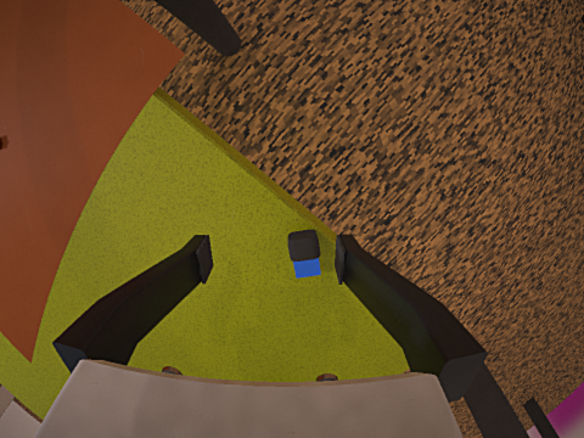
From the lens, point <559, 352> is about 1455 mm away.
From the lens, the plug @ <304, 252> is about 205 mm away.
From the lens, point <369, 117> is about 947 mm away.
